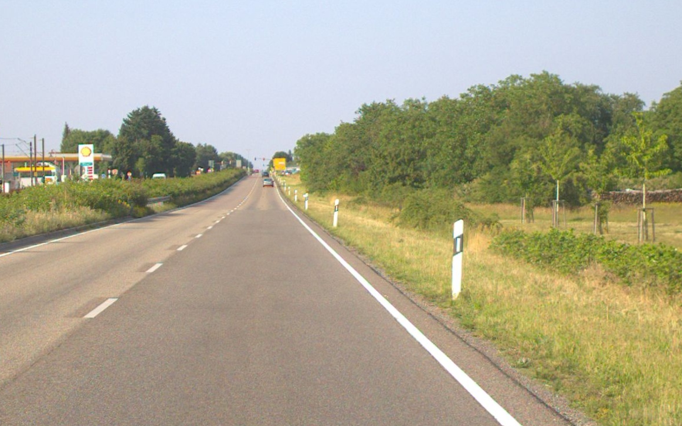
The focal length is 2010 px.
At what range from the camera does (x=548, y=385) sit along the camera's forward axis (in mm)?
16822

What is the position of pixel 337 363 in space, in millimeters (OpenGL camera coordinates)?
(-33, -1388, -18689)

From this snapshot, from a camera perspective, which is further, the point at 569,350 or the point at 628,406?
the point at 569,350

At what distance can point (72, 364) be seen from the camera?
17.9 m

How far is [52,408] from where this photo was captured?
14397 mm

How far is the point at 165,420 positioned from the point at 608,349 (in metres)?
7.21

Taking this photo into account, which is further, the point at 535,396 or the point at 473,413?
the point at 535,396

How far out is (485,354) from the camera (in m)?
20.2

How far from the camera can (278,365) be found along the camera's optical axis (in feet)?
59.5

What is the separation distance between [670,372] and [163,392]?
4707 mm

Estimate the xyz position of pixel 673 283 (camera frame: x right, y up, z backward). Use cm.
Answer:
(544, -116, -3308)

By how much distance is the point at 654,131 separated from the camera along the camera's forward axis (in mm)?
80328

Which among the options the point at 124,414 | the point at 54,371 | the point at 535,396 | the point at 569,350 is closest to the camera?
the point at 124,414

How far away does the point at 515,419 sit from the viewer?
14.1m

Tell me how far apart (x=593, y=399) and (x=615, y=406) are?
0.74 metres

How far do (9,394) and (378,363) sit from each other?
4.39m

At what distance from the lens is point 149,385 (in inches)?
640

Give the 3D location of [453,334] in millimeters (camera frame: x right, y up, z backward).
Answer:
(1247, -1343, -22388)

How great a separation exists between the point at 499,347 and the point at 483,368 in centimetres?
235

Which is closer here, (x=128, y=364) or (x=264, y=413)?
(x=264, y=413)

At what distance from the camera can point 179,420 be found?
13780mm

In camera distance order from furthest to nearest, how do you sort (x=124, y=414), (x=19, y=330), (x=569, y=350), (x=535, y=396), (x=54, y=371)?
1. (x=19, y=330)
2. (x=569, y=350)
3. (x=54, y=371)
4. (x=535, y=396)
5. (x=124, y=414)

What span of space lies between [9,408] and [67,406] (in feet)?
1.50
